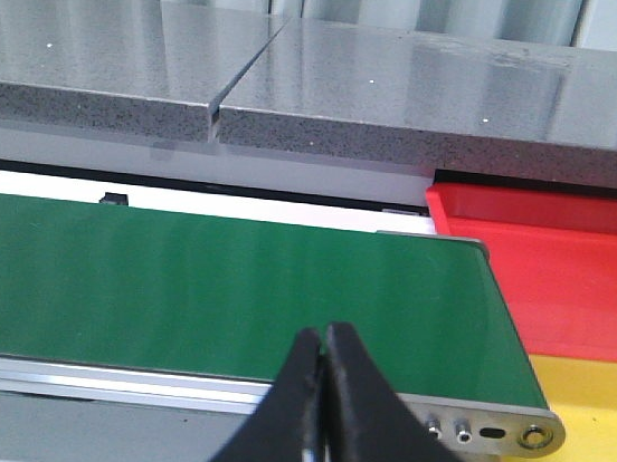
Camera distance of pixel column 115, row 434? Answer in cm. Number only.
29.0

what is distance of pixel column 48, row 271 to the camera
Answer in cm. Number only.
30.5

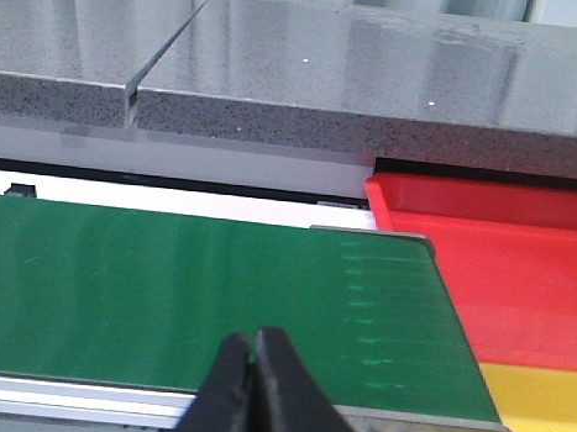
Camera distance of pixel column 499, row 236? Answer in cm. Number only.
53.3

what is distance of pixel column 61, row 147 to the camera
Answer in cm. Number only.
54.2

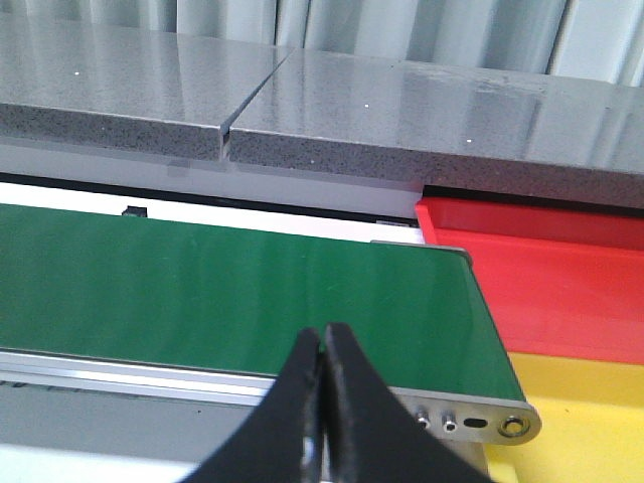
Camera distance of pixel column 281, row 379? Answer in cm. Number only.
8.9

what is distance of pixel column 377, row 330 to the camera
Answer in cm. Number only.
28.1

